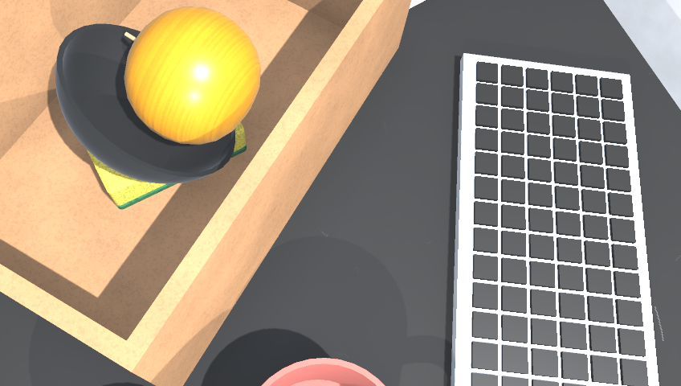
Compute the norm of the vector from the keyboard near <548, 230> to point <229, 370>. Answer in centimetres. Just the number.
Answer:
22.9
Give me the direct distance from point <113, 117> to point <351, 94>. Answer in centimetres. Just the number.
Answer:
15.0
Is point <627, 76> farther from the camera than point <113, 117>?
Answer:
Yes
The keyboard near <548, 230> is less than 100 cm from camera, true?
Answer:
Yes
Quick one: point <499, 112> or point <66, 75>, which is farther out from the camera?
Answer:
point <499, 112>
